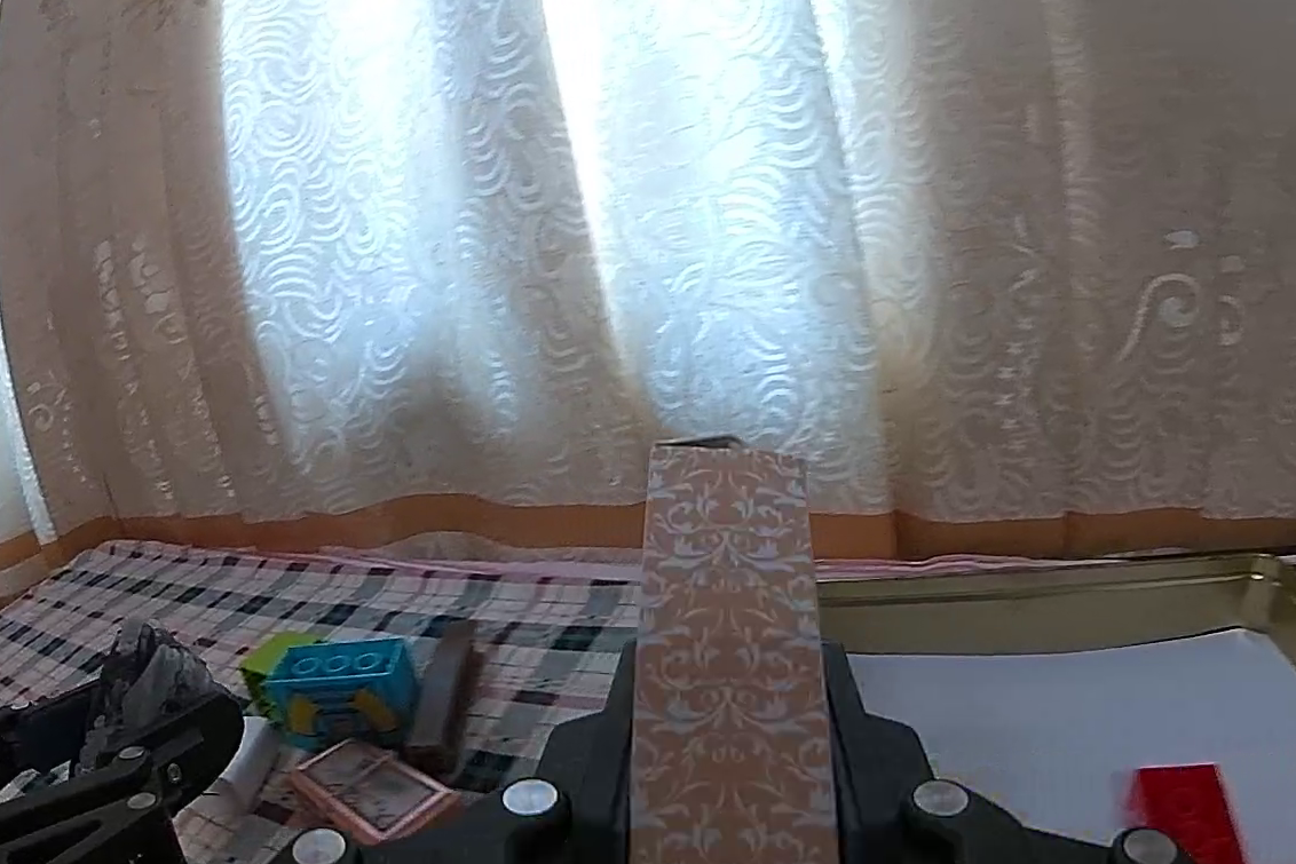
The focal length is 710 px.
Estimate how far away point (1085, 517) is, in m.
0.385
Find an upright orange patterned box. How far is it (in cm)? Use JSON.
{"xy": [729, 713], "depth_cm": 8.6}
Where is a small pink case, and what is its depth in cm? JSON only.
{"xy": [371, 787], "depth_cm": 22.6}
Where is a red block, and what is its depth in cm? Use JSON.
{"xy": [1195, 827], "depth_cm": 16.0}
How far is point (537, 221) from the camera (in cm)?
35.4
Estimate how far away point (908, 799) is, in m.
0.077
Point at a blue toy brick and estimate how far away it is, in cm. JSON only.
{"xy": [342, 690], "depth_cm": 25.7}
